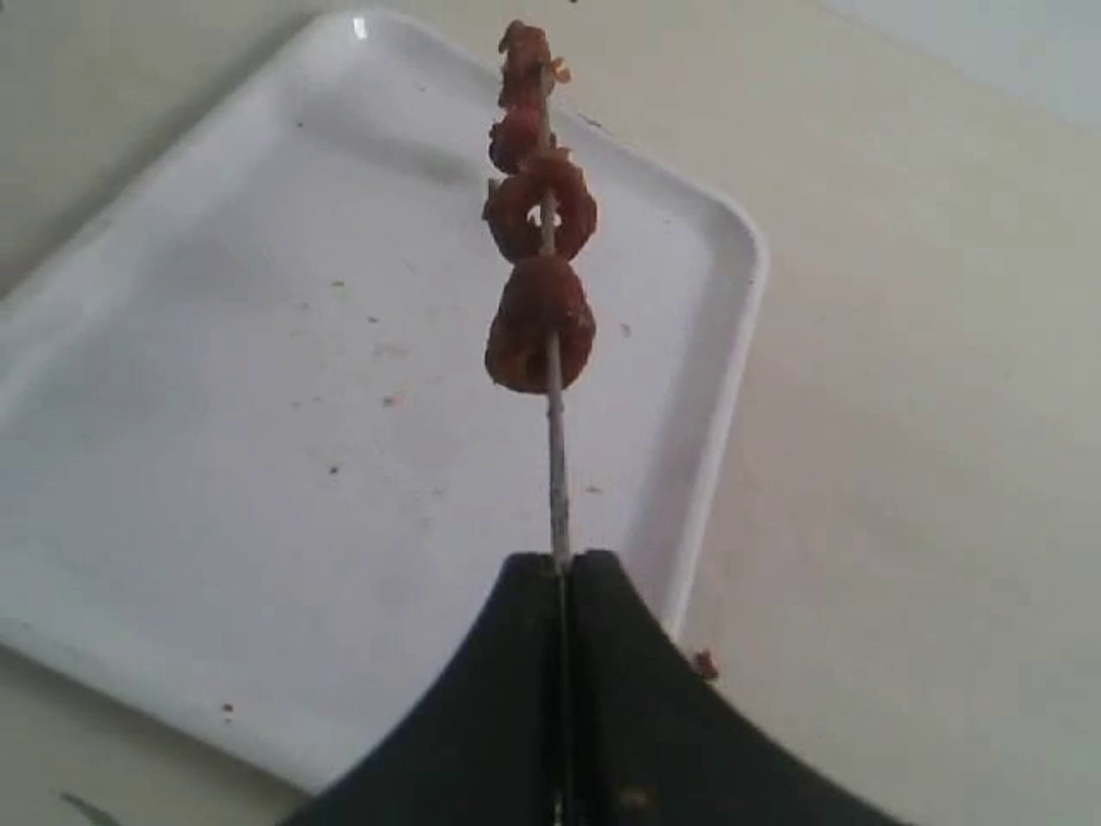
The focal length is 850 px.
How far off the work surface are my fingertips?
The tips are 4.1 inches up.
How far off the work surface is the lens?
It's 8.4 inches up.
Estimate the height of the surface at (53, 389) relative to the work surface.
Its height is 0.0 inches.
